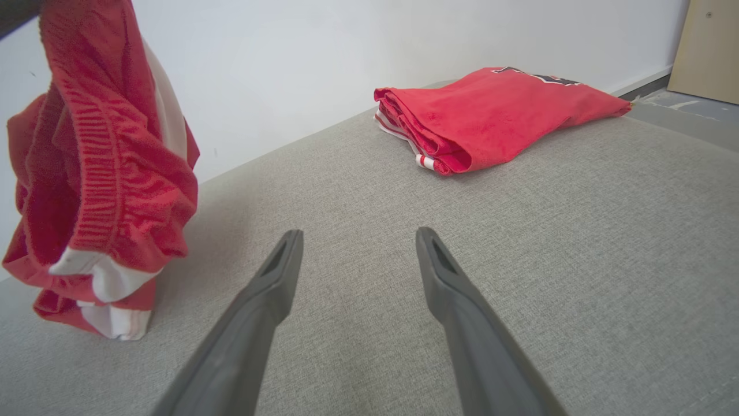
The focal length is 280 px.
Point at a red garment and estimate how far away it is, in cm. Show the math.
Pixel: (470, 122)
Edge pixels: (397, 135), (607, 94)
Apparent span = √((607 − 397)² + (135 − 94)²) = 214 px
Real span ≈ 20.8 cm
Depth = focal length × real span / apparent span = 280 × 20.8 / 214 = 27.2 cm
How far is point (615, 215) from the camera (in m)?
0.178
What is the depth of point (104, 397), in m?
0.179
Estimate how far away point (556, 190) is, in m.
0.205
